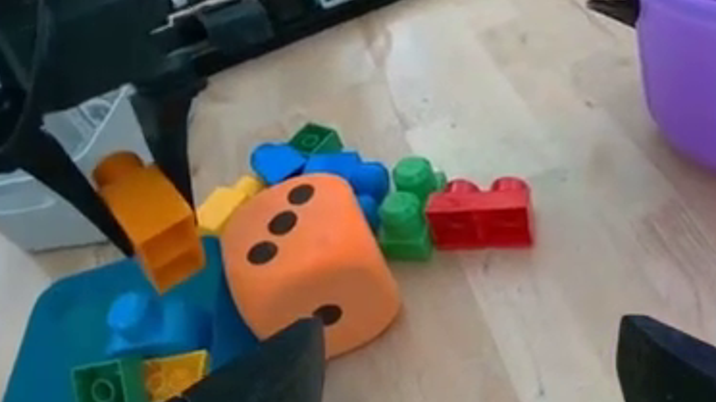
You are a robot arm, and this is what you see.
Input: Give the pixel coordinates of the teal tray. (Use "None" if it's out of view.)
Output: (43, 368)
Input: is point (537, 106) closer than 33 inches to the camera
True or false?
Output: True
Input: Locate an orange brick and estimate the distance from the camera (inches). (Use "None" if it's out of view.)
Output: (151, 218), 12.1 inches
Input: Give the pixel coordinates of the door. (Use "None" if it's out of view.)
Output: None
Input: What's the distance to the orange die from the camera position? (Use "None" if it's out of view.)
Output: 12.6 inches
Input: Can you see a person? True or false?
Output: False
